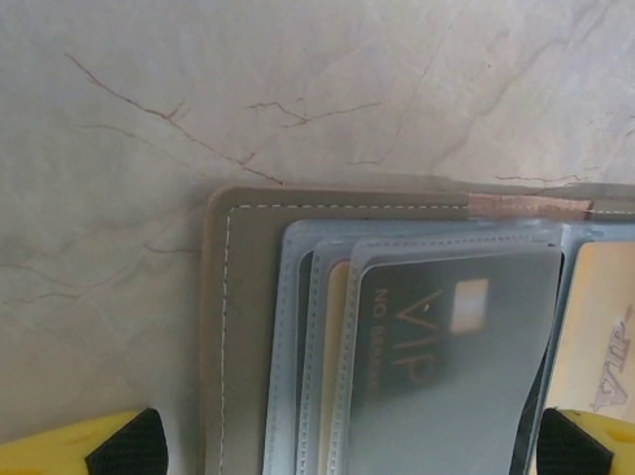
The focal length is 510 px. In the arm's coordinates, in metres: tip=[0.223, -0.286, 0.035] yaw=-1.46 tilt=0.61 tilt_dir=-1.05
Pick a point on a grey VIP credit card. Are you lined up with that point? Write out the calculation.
Grey VIP credit card: pixel (444, 373)
Spot straight below the gripper: (320, 410)
Error right in the picture ~ 0.029 m
Error up in the picture ~ 0.002 m
Picture right, in the arm's axes = (cos(yaw), sin(yaw)) = (cos(-1.46), sin(-1.46)) = (0.111, -0.994)
Picture up, in the arm's axes = (-sin(yaw), cos(yaw)) = (0.994, 0.111)
Move = error right * picture right + error up * picture up = 0.029 * (0.111, -0.994) + 0.002 * (0.994, 0.111) = (0.005, -0.029) m
New position = tip + move = (0.223, -0.286) + (0.005, -0.029) = (0.228, -0.315) m
Length of the move = sqrt(0.005**2 + (-0.029)**2) = 0.029 m
Lined up (within 0.02 m)? 0.029 >= 0.02, so no
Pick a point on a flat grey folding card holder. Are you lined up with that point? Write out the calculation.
Flat grey folding card holder: pixel (244, 358)
Spot straight below the gripper: (320, 410)
Error right in the picture ~ -0.013 m
Error up in the picture ~ 0.012 m
Picture right, in the arm's axes = (cos(yaw), sin(yaw)) = (cos(-1.46), sin(-1.46)) = (0.111, -0.994)
Picture up, in the arm's axes = (-sin(yaw), cos(yaw)) = (0.994, 0.111)
Move = error right * picture right + error up * picture up = -0.013 * (0.111, -0.994) + 0.012 * (0.994, 0.111) = (0.010, 0.014) m
New position = tip + move = (0.223, -0.286) + (0.010, 0.014) = (0.233, -0.272) m
Length of the move = sqrt(0.010**2 + 0.014**2) = 0.017 m
Lined up (within 0.02 m)? 0.017 < 0.02, so yes
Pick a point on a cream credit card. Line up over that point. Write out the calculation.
Cream credit card: pixel (620, 319)
Spot straight below the gripper: (320, 410)
Error right in the picture ~ 0.093 m
Error up in the picture ~ 0.001 m
Picture right, in the arm's axes = (cos(yaw), sin(yaw)) = (cos(-1.46), sin(-1.46)) = (0.111, -0.994)
Picture up, in the arm's axes = (-sin(yaw), cos(yaw)) = (0.994, 0.111)
Move = error right * picture right + error up * picture up = 0.093 * (0.111, -0.994) + 0.001 * (0.994, 0.111) = (0.011, -0.092) m
New position = tip + move = (0.223, -0.286) + (0.011, -0.092) = (0.234, -0.378) m
Length of the move = sqrt(0.011**2 + (-0.092)**2) = 0.093 m
Lined up before the move (within 0.02 m)? 0.093 >= 0.02, so no
